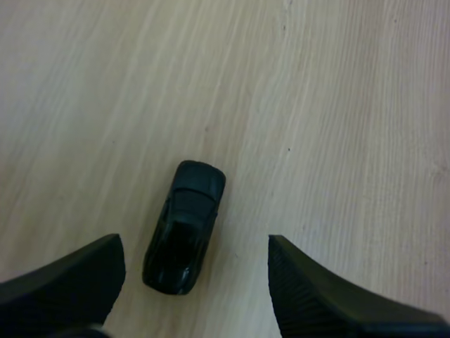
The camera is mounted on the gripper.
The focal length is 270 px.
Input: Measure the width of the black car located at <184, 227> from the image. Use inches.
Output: approx. 1.1 in
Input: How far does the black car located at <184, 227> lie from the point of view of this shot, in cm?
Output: approx. 13.0 cm
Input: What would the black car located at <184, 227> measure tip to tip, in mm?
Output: approx. 66 mm
